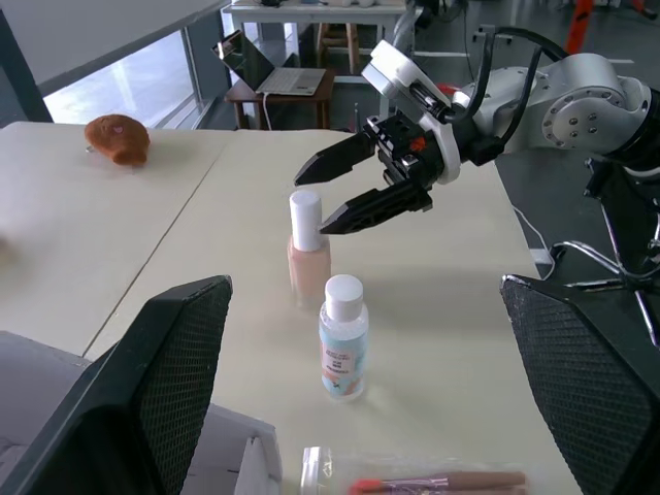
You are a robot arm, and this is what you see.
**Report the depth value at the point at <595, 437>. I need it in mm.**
67 millimeters

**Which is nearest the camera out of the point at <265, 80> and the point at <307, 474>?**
The point at <307, 474>

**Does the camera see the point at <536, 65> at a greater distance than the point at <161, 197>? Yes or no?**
No

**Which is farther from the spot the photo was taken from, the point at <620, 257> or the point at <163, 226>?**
The point at <620, 257>

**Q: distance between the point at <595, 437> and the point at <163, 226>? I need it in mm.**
461 millimeters

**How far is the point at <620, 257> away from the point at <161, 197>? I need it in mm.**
1080 millimeters

